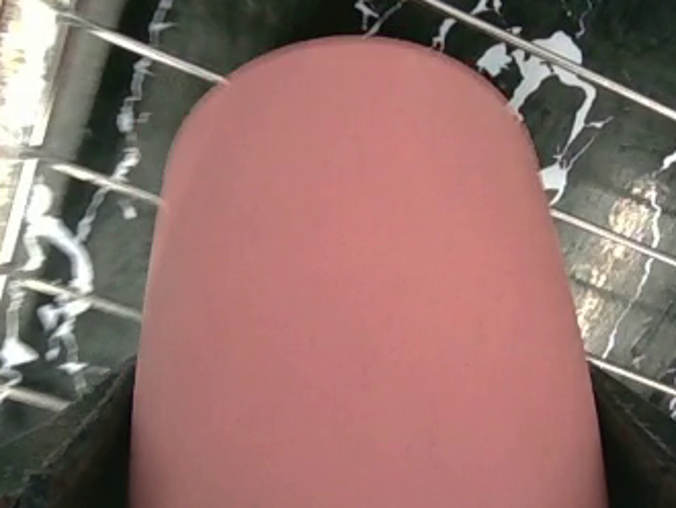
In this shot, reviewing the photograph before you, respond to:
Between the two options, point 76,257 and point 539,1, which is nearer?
point 539,1

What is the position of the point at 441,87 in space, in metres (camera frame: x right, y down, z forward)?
(0.018, -0.028, 0.135)

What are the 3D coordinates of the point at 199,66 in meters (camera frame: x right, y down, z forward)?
(-0.032, -0.043, 0.188)

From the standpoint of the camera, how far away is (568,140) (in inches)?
7.78

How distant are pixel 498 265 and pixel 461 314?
0.013m

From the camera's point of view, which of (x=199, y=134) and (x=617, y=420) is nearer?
(x=617, y=420)

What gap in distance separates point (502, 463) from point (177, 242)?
59 mm

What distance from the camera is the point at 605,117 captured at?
195mm

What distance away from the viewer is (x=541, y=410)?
98 mm

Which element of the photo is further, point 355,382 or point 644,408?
point 644,408

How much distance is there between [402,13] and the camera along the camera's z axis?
18.4cm

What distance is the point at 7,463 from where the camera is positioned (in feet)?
0.309

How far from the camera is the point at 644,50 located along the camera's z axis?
189 mm

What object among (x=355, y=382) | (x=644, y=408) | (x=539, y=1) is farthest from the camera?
(x=539, y=1)

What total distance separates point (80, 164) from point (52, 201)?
0.013 m

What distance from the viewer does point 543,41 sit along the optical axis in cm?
18.8

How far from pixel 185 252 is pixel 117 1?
3.52 inches

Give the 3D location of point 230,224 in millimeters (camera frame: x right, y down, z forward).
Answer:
(-15, -4, 115)

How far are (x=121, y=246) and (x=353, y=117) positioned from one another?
0.334 ft

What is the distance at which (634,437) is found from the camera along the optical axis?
10.8cm

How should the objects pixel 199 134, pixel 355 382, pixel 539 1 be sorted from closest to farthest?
pixel 355 382 → pixel 199 134 → pixel 539 1

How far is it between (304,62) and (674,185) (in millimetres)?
114

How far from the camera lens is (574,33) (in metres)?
0.187
